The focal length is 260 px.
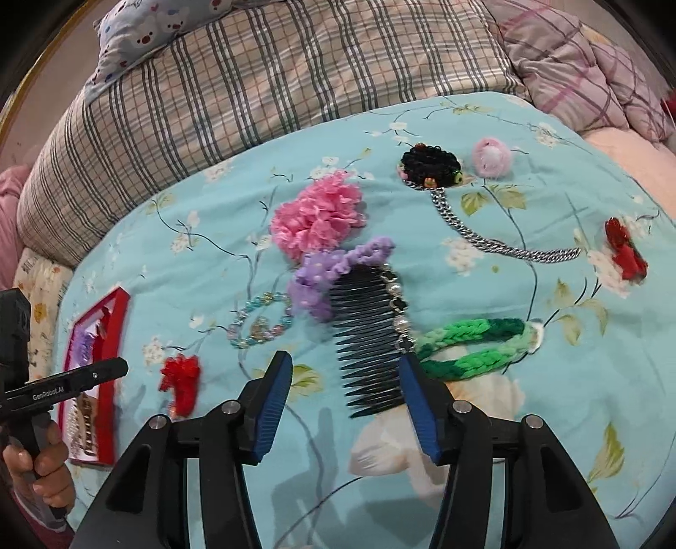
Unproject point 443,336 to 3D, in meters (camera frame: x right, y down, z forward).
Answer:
(0.062, 0.029, 0.152)

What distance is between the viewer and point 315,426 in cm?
15.1

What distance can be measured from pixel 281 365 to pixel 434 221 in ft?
0.596

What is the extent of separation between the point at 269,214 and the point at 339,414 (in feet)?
0.790

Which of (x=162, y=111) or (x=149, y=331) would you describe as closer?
(x=149, y=331)

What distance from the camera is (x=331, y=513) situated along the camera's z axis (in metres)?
0.100

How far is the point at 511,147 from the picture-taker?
237 mm

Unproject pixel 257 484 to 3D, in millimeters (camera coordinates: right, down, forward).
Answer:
(-57, 130, 132)

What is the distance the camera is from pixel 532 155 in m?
0.221

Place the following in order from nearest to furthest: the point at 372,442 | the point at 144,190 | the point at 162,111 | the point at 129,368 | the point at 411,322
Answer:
the point at 372,442 < the point at 411,322 < the point at 129,368 < the point at 162,111 < the point at 144,190

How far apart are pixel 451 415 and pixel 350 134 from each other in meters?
0.379

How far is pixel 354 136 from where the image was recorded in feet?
1.082

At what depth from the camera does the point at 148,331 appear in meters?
0.280

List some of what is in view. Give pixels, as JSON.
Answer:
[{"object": "bedspread", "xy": [551, 419]}]

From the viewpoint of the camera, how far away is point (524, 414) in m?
0.109

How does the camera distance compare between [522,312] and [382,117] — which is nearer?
[522,312]

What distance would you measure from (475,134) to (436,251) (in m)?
0.214

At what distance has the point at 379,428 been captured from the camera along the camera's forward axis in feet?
0.449
